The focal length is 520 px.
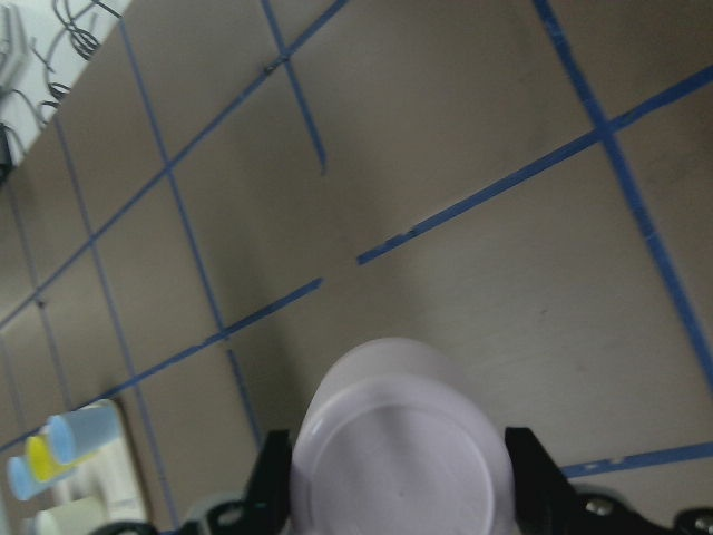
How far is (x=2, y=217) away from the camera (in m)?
1.036

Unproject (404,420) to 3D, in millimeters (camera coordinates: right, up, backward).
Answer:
(13, -42, -142)

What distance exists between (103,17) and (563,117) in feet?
2.478

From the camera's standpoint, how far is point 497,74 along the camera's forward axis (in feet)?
1.399

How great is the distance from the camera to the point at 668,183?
1.196ft

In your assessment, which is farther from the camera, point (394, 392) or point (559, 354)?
point (559, 354)

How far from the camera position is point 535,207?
1.379ft

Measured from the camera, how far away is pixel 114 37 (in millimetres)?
742

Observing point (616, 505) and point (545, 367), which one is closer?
point (616, 505)

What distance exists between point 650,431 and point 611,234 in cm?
15.1

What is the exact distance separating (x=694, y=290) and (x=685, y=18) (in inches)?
7.31

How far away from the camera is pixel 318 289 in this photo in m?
0.565

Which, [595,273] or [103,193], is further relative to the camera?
[103,193]

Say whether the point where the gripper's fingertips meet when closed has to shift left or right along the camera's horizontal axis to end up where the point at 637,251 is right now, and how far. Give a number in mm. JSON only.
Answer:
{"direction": "right", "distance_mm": 193}

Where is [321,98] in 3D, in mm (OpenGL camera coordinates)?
(-39, 174, -535)

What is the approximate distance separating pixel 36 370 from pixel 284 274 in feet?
2.361

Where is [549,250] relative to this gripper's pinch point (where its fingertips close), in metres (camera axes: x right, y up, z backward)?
(0.142, 0.072, -0.257)

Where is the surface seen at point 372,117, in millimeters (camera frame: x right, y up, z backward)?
(13, 145, -501)

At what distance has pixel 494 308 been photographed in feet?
1.476

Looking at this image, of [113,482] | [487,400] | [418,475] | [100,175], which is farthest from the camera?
[113,482]

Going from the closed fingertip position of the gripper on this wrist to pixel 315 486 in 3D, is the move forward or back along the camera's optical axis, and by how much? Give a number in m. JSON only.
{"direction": "back", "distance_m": 0.021}

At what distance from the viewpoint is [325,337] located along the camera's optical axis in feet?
1.857

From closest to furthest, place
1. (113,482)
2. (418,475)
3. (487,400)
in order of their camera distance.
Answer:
1. (418,475)
2. (487,400)
3. (113,482)

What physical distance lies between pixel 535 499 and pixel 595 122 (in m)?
0.337

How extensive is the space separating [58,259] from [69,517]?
0.435 meters

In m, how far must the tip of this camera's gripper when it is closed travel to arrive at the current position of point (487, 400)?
0.326

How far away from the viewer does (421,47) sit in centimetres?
46.3
